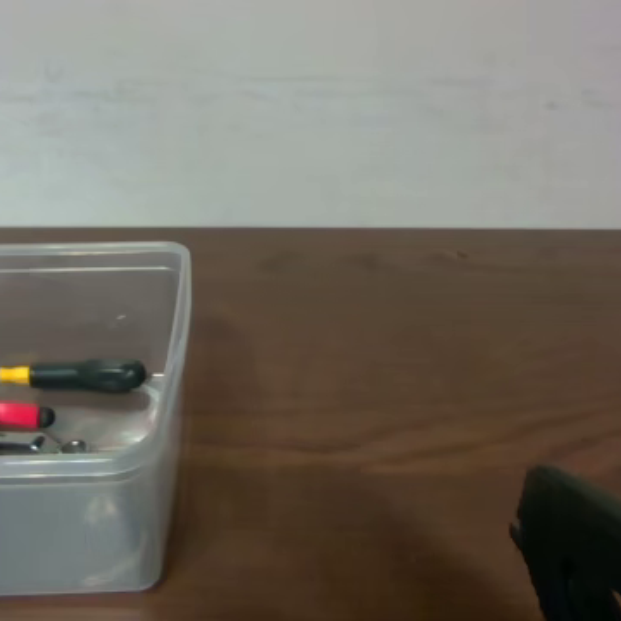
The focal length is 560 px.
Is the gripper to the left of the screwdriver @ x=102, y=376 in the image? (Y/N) N
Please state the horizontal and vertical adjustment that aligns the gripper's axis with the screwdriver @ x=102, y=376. left by 9.6 cm and down by 12.4 cm
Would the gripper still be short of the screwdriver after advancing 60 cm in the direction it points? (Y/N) N
